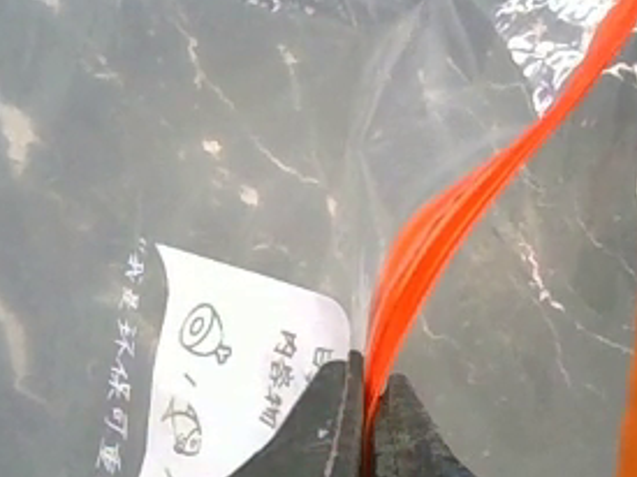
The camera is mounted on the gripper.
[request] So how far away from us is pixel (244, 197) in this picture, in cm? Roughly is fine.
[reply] 37cm
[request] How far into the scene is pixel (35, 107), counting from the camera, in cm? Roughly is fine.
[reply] 37cm
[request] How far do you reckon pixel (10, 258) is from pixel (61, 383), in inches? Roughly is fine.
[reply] 2in
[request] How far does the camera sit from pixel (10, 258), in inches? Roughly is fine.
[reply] 14in
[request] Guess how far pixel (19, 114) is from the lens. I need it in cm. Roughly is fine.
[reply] 37cm
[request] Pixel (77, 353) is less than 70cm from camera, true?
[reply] yep
